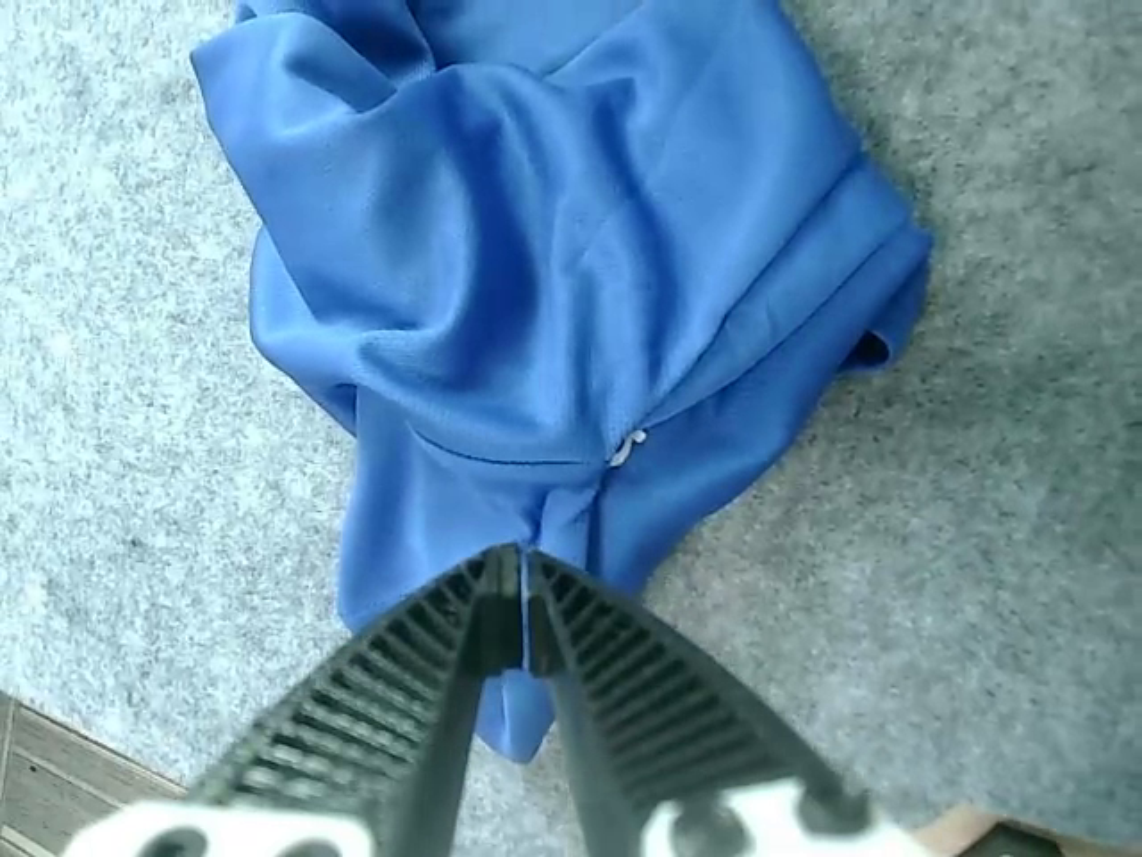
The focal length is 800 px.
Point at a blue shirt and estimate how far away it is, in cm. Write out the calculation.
Pixel: (554, 268)
Opposite edges: (252, 337), (900, 196)
Apparent size = sqrt((900 - 252)^2 + (337 - 196)^2) = 663 px
Real size: about 16.0 cm
Depth = focal length * real size / apparent size = 800 * 16.0 / 663 = 19.3 cm
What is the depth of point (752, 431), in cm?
18.8
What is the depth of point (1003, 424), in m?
0.19
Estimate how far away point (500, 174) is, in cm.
19.8
